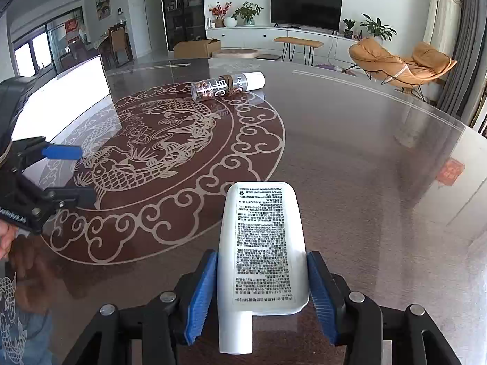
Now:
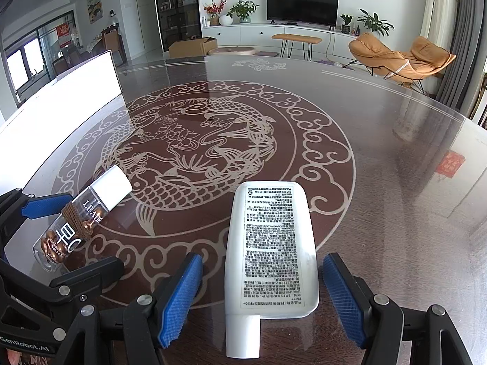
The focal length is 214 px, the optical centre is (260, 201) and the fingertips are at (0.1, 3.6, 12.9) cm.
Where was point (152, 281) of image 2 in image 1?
[89, 242]
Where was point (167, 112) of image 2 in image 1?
[138, 111]
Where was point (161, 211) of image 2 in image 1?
[108, 191]
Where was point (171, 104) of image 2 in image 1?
[143, 104]
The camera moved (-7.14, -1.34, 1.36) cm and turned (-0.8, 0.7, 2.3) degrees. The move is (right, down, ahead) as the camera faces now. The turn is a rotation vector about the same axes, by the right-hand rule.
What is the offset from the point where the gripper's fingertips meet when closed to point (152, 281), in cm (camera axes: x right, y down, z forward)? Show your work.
In image 1: (89, 242)
Lens distortion: too large to triangulate
Estimated depth ≈ 11.8 cm
Right of the camera ≈ -7.0 cm
Down from the camera ≈ 5.1 cm
Offset = (right, down, depth) - fingertips = (-7.0, 5.1, 11.8) - (0.1, 3.6, 12.9) = (-7.1, 1.5, -1.1) cm
Between the fingers? no
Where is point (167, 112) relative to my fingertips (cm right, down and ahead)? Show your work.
In image 1: (138, 111)
Lens distortion: too large to triangulate
Estimated depth ≈ 24.9 cm
Right of the camera ≈ -12.4 cm
Down from the camera ≈ -12.0 cm
Offset = (right, down, depth) - fingertips = (-12.4, -12.0, 24.9) - (0.1, 3.6, 12.9) = (-12.5, -15.6, 12.0) cm
Between the fingers? no
